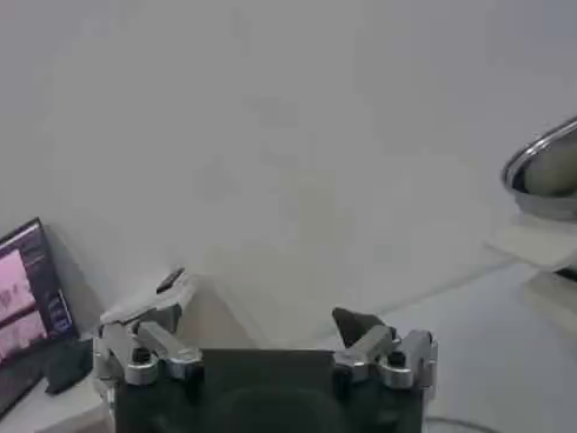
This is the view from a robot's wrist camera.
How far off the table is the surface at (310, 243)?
It's 6.8 inches up.

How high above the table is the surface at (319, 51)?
It's 17.4 inches up.

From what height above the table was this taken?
The camera is at 14.6 inches.

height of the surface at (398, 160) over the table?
Its height is 9.1 inches.

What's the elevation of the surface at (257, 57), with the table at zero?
It's 19.1 inches up.

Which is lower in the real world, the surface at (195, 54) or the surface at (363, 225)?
It's the surface at (363, 225).

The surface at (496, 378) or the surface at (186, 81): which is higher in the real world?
The surface at (186, 81) is higher.

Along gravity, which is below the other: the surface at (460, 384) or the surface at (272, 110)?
The surface at (460, 384) is lower.

